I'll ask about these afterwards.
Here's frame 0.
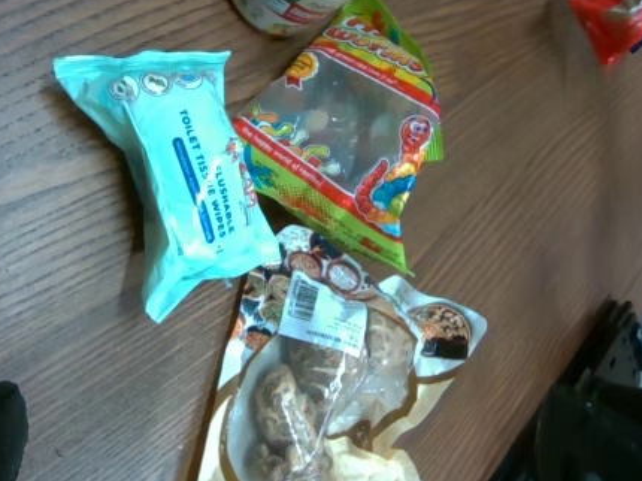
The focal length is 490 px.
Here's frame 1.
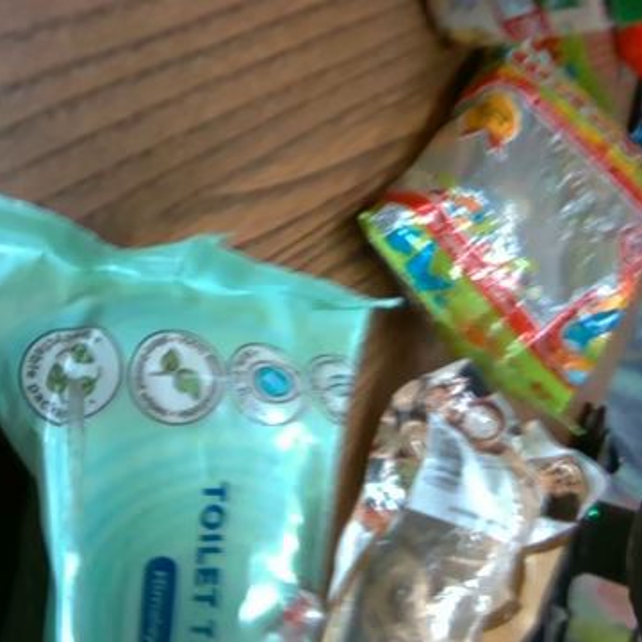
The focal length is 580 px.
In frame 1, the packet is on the right.
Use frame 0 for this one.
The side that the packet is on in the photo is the left.
